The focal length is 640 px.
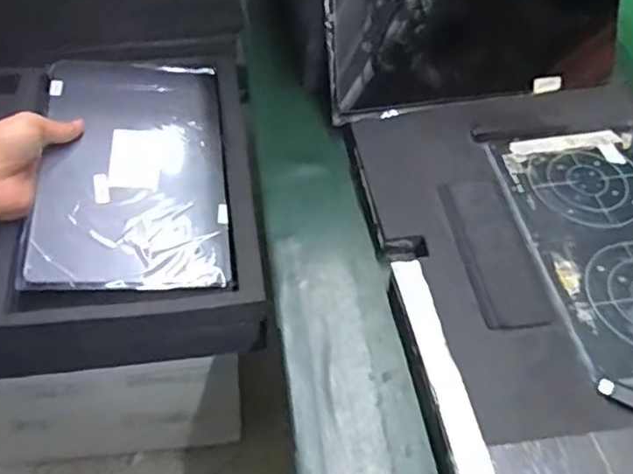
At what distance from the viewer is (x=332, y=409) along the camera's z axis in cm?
45.0

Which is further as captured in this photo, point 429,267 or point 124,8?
point 124,8

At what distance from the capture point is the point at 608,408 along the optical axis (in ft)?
1.447

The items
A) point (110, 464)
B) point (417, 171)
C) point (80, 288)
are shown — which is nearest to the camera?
point (80, 288)

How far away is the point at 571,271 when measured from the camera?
1.615 feet

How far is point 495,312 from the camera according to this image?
0.473 meters

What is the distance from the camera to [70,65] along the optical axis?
59.1cm

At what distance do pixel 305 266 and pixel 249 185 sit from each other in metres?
0.103

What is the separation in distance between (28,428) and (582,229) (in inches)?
29.00

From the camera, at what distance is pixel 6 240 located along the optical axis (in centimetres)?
50.3

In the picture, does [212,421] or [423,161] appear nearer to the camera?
[423,161]

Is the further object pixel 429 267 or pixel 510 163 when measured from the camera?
pixel 510 163

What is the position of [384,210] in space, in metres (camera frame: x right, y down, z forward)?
(0.053, -0.022, 0.518)

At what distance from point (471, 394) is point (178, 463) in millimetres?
762

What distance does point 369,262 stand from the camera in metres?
0.510

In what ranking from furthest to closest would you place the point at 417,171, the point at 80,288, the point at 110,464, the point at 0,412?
the point at 110,464 → the point at 0,412 → the point at 417,171 → the point at 80,288

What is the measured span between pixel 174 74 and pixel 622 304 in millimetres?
434

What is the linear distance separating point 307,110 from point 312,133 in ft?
0.087

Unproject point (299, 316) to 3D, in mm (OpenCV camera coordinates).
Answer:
(-13, 58, 487)

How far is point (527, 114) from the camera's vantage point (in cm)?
57.0

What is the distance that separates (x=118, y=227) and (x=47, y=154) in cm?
9.5

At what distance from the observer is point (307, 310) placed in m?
0.489

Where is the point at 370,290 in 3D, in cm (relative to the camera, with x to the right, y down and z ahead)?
(4.0, 4.0, 50.1)
